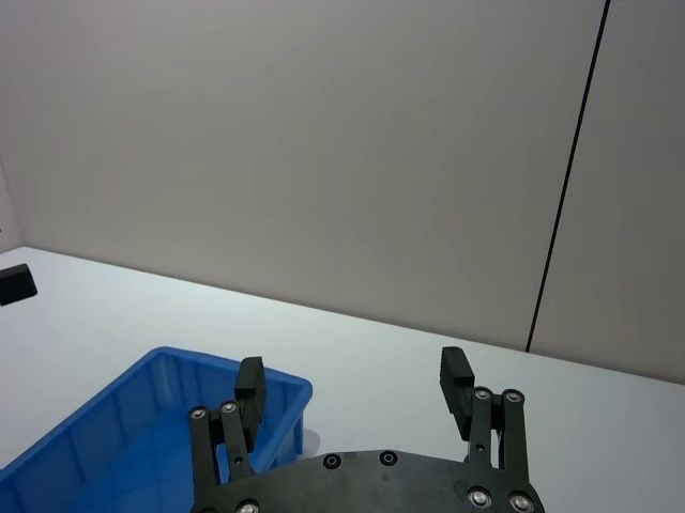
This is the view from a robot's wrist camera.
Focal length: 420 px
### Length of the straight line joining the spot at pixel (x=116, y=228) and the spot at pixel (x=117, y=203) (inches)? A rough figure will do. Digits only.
2

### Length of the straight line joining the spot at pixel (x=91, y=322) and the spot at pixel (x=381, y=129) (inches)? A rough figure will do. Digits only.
20

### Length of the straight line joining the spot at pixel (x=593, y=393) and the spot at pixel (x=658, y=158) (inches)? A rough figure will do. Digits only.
11

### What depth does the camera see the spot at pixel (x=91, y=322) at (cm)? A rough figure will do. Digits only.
61

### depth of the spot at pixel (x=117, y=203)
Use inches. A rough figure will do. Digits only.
29

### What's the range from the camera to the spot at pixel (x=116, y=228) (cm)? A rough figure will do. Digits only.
76

